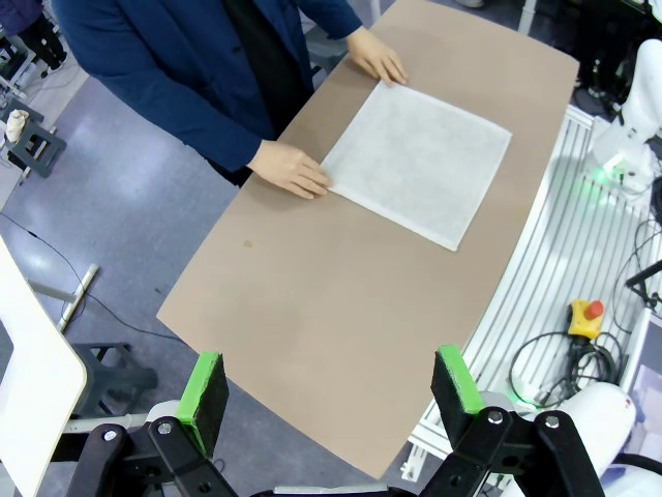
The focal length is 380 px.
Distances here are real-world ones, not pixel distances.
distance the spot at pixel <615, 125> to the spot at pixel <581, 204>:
24 cm
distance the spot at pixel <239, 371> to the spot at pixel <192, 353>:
110 cm
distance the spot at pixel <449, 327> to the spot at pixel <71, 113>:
335 cm
